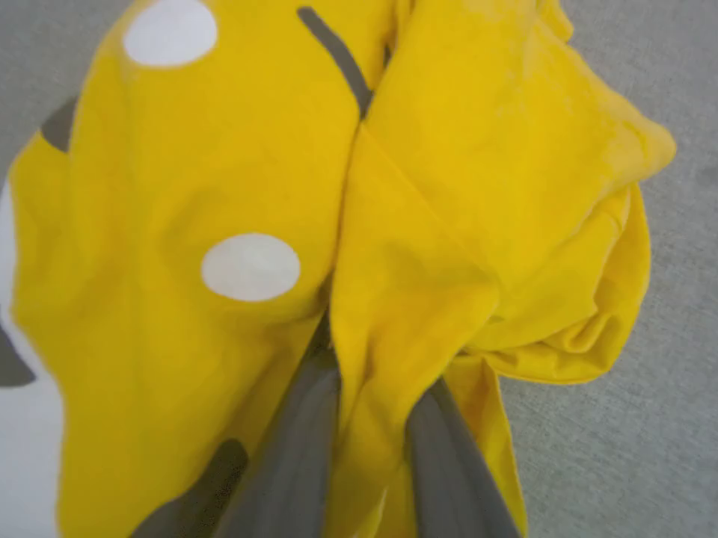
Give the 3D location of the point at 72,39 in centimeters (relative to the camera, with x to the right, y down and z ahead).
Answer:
(-12.1, -9.7, 14.8)

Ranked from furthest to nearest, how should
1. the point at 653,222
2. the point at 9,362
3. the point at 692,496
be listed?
the point at 653,222, the point at 692,496, the point at 9,362

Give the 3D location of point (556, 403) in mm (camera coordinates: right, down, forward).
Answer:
(64, 44, 120)

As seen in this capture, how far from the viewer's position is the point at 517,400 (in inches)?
4.74

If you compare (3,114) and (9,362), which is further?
(3,114)

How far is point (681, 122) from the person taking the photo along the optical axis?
147 millimetres

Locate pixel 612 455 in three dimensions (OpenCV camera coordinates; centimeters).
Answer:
(8.1, 6.0, 11.7)

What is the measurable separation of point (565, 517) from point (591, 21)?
196 mm

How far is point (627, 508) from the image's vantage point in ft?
0.375

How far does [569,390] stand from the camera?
121mm

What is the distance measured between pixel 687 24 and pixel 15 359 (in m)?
0.280

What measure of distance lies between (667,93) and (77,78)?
0.244 m

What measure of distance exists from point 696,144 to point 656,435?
0.114 meters

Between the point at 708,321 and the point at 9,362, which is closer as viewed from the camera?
the point at 9,362

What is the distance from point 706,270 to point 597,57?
96 mm

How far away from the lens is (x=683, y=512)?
0.114 m

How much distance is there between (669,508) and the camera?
0.374ft

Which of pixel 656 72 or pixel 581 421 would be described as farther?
pixel 656 72

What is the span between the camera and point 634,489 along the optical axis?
0.115 metres

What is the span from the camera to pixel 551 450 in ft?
0.386

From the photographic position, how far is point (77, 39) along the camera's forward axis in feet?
0.484

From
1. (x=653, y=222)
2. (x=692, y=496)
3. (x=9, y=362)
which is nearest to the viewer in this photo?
(x=9, y=362)

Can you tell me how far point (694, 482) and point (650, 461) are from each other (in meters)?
0.016
